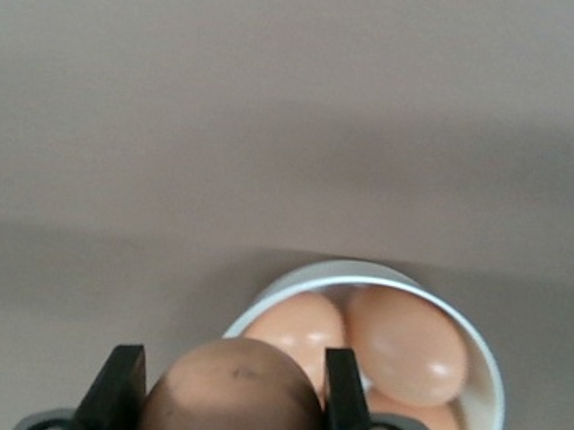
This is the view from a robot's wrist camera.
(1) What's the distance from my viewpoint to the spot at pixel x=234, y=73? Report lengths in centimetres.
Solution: 26.3 cm
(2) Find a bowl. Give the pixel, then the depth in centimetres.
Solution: x=473, y=354, 26.0 cm
